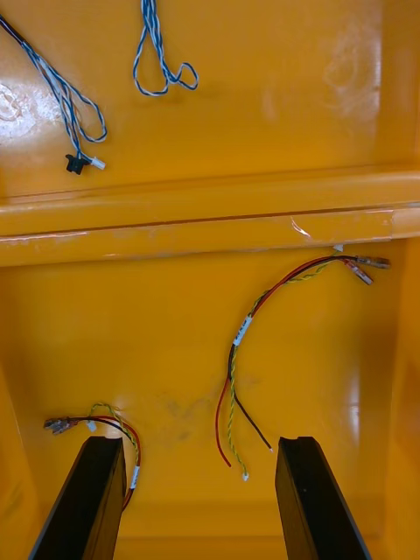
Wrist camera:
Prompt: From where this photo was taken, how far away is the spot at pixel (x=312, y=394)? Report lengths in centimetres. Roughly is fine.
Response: 26 cm

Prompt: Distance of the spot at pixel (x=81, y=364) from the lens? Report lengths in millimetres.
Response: 263 mm

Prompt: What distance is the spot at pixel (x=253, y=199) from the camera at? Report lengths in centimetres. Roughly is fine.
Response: 16 cm

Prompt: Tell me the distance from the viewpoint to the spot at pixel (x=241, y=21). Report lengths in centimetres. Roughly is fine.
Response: 20 cm

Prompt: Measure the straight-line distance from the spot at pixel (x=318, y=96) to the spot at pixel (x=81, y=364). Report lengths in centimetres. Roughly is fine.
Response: 24 cm

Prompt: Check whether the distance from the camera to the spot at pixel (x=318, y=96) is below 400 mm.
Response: yes

